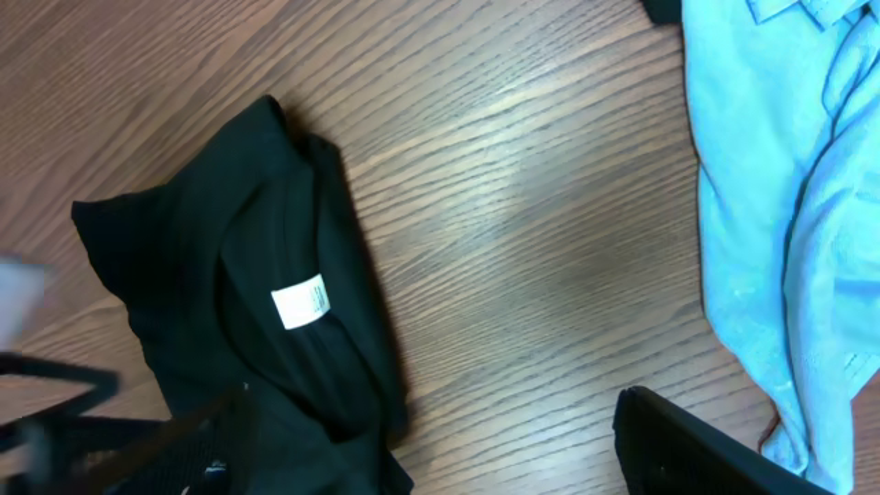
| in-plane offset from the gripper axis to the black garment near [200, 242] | Left: 16 cm and down: 5 cm |
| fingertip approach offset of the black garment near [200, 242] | 21 cm |
